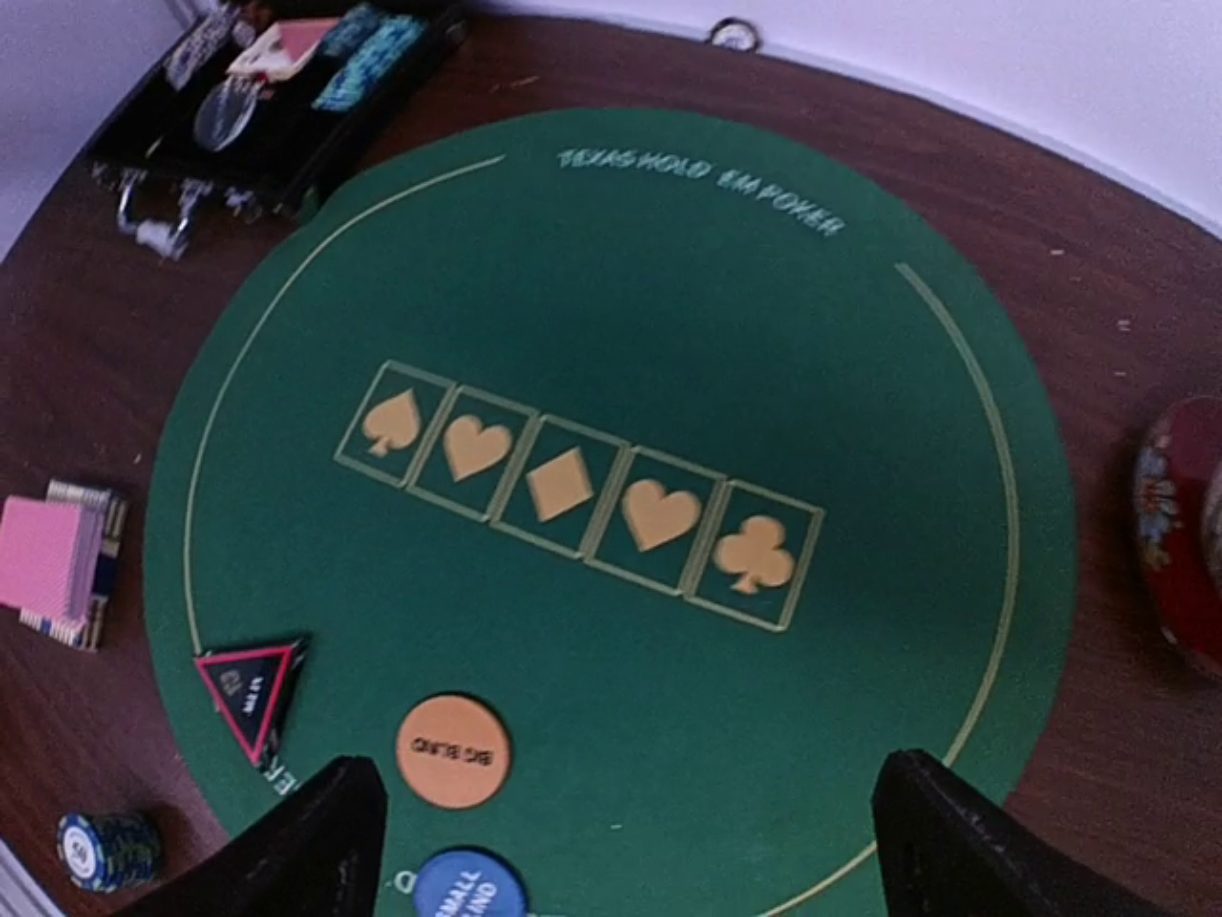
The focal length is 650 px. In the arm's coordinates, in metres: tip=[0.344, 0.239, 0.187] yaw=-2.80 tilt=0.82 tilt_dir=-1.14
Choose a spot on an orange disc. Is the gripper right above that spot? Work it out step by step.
Orange disc: at (451, 746)
Going straight down, the gripper lands at: (669, 750)
Offset right in the image ≈ -0.091 m
Offset up in the image ≈ 0.000 m
Image right, in the arm's axes = (cos(yaw), sin(yaw)) = (cos(-2.80), sin(-2.80)) = (-0.942, -0.335)
Image up, in the arm's axes = (-sin(yaw), cos(yaw)) = (0.335, -0.942)
Move = offset right · image right + offset up · image up = -0.091 · (-0.942, -0.335) + 0.000 · (0.335, -0.942) = (0.086, 0.030) m
New position = tip + move = (0.344, 0.239) + (0.086, 0.030) = (0.430, 0.269) m
Length of the move = √(0.086² + 0.030²) = 0.091 m
Lined up (within 0.02 m)? 0.091 ≥ 0.02, so no
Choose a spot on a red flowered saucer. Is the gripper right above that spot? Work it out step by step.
Red flowered saucer: at (1180, 449)
Going straight down, the gripper lands at: (669, 750)
Offset right in the image ≈ 0.282 m
Offset up in the image ≈ 0.114 m
Image right, in the arm's axes = (cos(yaw), sin(yaw)) = (cos(-2.80), sin(-2.80)) = (-0.942, -0.335)
Image up, in the arm's axes = (-sin(yaw), cos(yaw)) = (0.335, -0.942)
Move = offset right · image right + offset up · image up = 0.282 · (-0.942, -0.335) + 0.114 · (0.335, -0.942) = (-0.227, -0.202) m
New position = tip + move = (0.344, 0.239) + (-0.227, -0.202) = (0.117, 0.037) m
Length of the move = √((-0.227)² + (-0.202)²) = 0.304 m
Lined up (within 0.02 m)? 0.304 ≥ 0.02, so no
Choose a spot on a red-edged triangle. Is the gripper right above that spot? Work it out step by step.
Red-edged triangle: at (252, 679)
Going straight down, the gripper lands at: (669, 750)
Offset right in the image ≈ -0.190 m
Offset up in the image ≈ 0.021 m
Image right, in the arm's axes = (cos(yaw), sin(yaw)) = (cos(-2.80), sin(-2.80)) = (-0.942, -0.335)
Image up, in the arm's axes = (-sin(yaw), cos(yaw)) = (0.335, -0.942)
Move = offset right · image right + offset up · image up = -0.190 · (-0.942, -0.335) + 0.021 · (0.335, -0.942) = (0.186, 0.044) m
New position = tip + move = (0.344, 0.239) + (0.186, 0.044) = (0.530, 0.283) m
Length of the move = √(0.186² + 0.044²) = 0.191 m
Lined up (within 0.02 m)? 0.191 ≥ 0.02, so no
